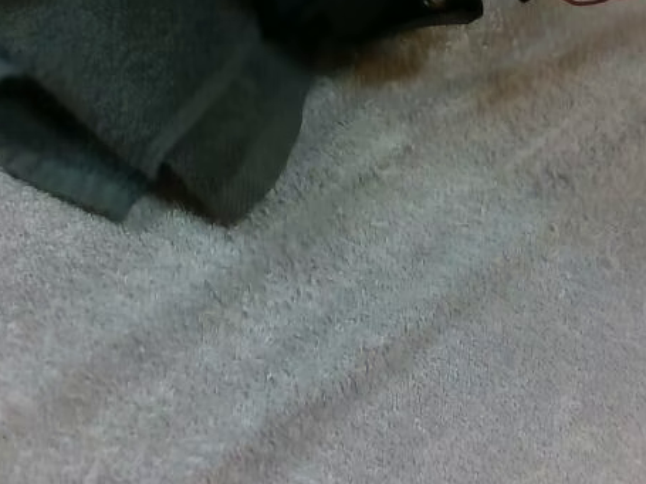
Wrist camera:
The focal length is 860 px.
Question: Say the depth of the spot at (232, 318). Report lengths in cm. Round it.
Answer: Close to 33cm.

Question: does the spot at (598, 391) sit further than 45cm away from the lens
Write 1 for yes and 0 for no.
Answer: 0

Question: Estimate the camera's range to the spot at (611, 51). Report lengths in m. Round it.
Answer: Close to 0.44m.

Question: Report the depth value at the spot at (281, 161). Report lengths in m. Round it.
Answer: I'd say 0.36m.

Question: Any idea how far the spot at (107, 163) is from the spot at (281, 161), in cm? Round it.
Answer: About 7cm.

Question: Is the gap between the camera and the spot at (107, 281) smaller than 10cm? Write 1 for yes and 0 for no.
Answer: 0

